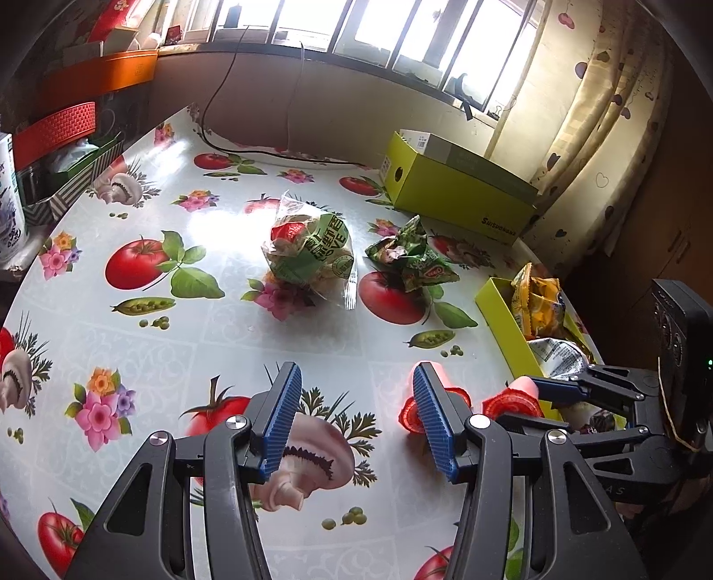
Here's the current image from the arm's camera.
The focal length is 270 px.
(1) To grasp the snack packet seen at (308,248), what opening width is needed? Reply in plain English.
Solution: The real width of the snack packet seen at (308,248) is roughly 7.6 cm.
(2) From where this photo was taken, how far away is the box seen at (434,178)? Reply in plain English.
Solution: From where the picture was taken, the box seen at (434,178) is about 37.4 cm away.
(3) Along the viewing direction, how far away is the snack packet seen at (308,248)? Reply in plain English.
Solution: The range from the camera to the snack packet seen at (308,248) is 21.6 cm.
(4) How far apart, point to point, are the snack packet seen at (308,248) and the box seen at (434,178)? Reply in plain English.
Solution: The snack packet seen at (308,248) and the box seen at (434,178) are 26.6 cm apart.
